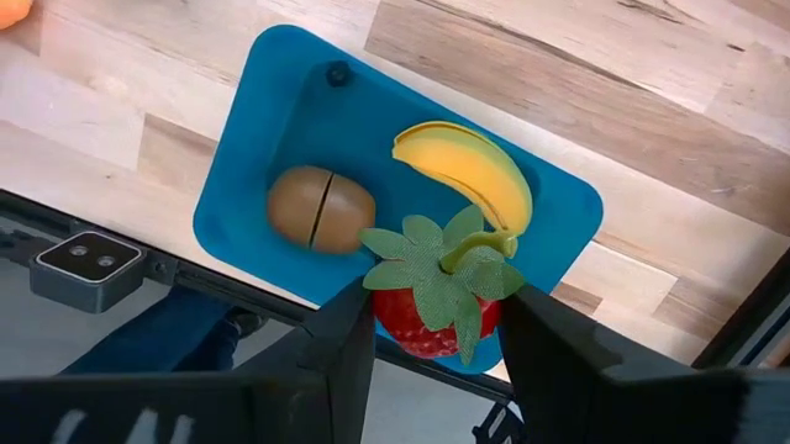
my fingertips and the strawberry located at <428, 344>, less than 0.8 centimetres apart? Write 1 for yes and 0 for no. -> 0
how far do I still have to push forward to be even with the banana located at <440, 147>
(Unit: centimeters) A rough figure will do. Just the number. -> 13
